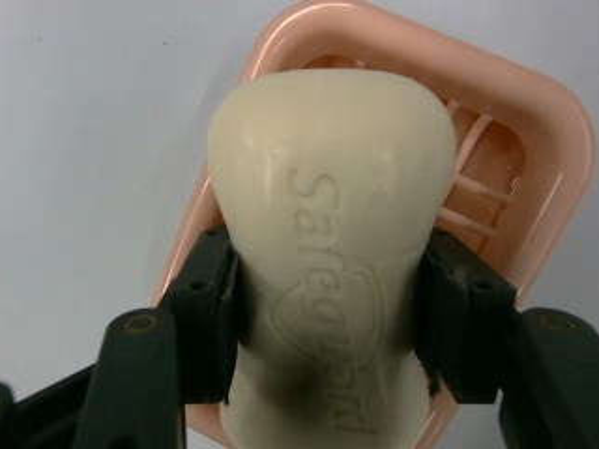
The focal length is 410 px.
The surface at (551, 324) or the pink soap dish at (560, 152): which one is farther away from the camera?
The pink soap dish at (560, 152).
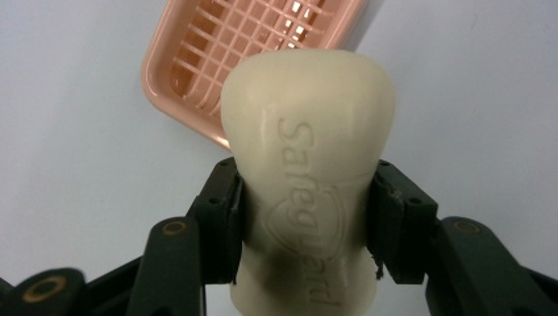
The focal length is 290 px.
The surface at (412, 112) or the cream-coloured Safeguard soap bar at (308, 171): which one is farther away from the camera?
The surface at (412, 112).
